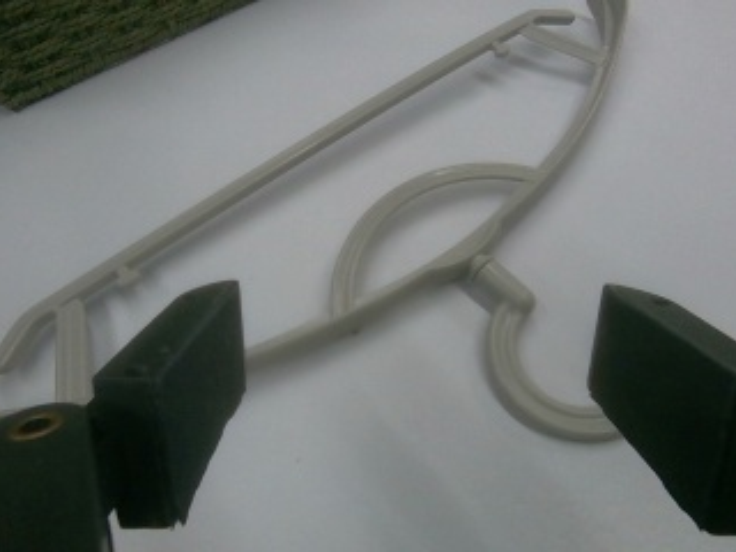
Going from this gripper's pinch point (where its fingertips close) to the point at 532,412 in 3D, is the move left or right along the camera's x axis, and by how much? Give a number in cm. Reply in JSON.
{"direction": "right", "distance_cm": 4.8}

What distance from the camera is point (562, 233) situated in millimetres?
224

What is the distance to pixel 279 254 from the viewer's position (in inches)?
9.00

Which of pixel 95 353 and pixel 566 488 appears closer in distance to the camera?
pixel 566 488

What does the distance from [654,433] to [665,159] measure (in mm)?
209

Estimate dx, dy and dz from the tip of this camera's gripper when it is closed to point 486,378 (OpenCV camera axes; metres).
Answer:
(0.035, 0.032, 0.075)

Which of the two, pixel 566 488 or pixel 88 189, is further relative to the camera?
pixel 88 189

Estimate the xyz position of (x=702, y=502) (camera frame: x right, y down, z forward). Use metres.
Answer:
(0.049, 0.033, 0.072)

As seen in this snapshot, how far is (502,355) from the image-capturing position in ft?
0.620

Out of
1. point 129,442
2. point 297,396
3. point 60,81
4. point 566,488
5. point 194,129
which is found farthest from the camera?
point 60,81

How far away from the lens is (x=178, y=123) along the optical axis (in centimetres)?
29.0

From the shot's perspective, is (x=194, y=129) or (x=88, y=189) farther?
(x=194, y=129)

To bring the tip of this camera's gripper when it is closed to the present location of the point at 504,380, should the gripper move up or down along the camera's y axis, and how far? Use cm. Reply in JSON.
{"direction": "down", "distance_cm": 3.2}

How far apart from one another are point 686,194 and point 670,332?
0.189m

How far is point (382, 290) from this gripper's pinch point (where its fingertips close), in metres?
0.089

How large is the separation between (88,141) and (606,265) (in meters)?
0.282

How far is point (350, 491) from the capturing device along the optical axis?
0.168 metres

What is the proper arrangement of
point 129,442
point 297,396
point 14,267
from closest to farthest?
point 129,442
point 297,396
point 14,267

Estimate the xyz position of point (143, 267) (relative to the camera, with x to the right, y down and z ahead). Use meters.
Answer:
(-0.103, -0.004, 0.230)

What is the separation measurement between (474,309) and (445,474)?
0.067 meters

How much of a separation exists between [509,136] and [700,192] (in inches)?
3.67

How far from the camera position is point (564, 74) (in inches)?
11.39

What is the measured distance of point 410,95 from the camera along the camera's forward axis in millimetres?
280

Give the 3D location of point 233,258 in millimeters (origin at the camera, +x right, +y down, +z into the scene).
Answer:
(-61, -8, 229)

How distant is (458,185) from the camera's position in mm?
245

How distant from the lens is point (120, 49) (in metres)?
0.326

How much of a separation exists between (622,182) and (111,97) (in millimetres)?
297
